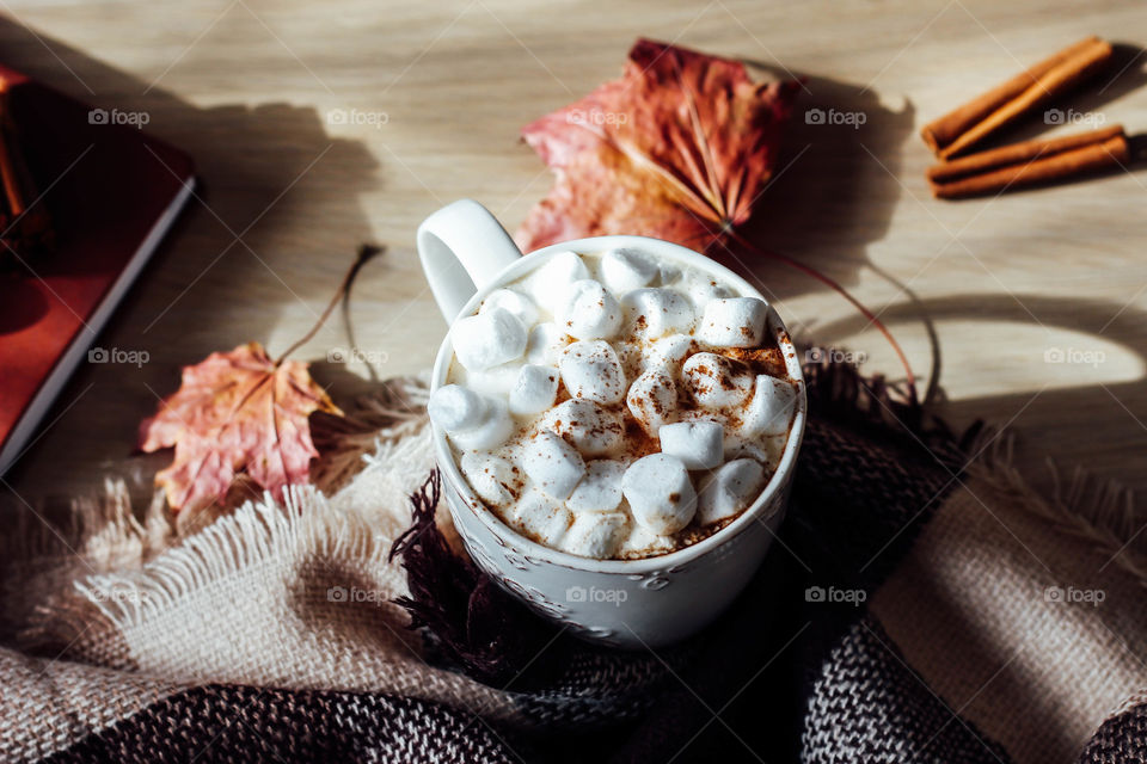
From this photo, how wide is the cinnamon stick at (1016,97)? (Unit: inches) 0.5
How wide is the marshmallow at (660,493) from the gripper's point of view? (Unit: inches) 0.7
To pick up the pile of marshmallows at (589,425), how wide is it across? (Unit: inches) 3.3
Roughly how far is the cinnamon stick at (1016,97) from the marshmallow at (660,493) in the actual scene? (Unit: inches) 9.7
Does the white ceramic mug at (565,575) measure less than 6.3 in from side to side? yes
